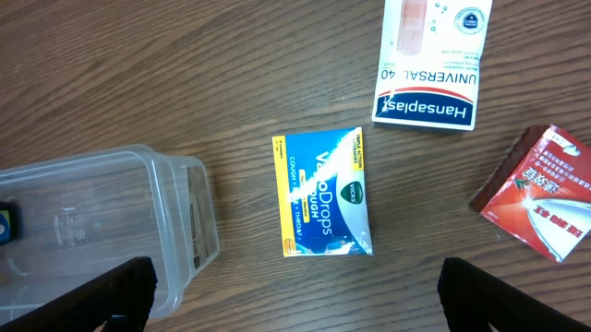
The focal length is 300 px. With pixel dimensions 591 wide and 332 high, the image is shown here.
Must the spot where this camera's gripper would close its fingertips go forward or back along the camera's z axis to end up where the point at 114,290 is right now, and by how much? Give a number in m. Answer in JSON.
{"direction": "back", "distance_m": 0.019}

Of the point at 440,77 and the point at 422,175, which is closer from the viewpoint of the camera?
the point at 440,77

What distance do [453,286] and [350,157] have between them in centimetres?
17.7

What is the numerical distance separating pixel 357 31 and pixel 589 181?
0.22 m

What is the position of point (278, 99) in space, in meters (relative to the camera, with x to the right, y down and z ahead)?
(-0.014, -0.066, 0.302)

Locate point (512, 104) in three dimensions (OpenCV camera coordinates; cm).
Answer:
(19.3, -5.3, 26.0)

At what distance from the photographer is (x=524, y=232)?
9.25 inches

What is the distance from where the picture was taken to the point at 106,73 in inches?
13.43

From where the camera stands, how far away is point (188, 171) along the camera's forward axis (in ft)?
0.89

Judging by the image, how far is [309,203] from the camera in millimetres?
266

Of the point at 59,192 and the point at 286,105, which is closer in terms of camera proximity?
the point at 286,105

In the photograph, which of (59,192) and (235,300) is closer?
(235,300)

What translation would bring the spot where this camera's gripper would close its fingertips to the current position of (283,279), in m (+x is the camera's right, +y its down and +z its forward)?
(-0.009, 0.084, 0.214)

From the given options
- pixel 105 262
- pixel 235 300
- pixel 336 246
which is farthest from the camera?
pixel 105 262

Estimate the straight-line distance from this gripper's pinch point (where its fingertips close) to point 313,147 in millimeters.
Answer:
179

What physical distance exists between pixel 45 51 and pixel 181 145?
0.21 meters

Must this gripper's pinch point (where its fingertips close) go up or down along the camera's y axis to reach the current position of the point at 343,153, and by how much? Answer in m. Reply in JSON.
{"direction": "up", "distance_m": 0.045}

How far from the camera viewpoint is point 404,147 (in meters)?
0.28

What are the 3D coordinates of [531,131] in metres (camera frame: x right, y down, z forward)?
(0.199, -0.028, 0.247)

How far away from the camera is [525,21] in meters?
0.26

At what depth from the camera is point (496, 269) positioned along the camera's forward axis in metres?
0.27

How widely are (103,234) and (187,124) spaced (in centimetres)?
16.8

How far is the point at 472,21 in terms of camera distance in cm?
22.9

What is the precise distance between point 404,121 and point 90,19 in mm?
364

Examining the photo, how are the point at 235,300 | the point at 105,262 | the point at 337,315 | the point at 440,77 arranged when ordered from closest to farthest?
the point at 440,77, the point at 337,315, the point at 235,300, the point at 105,262

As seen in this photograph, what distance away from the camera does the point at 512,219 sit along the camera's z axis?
0.24 m
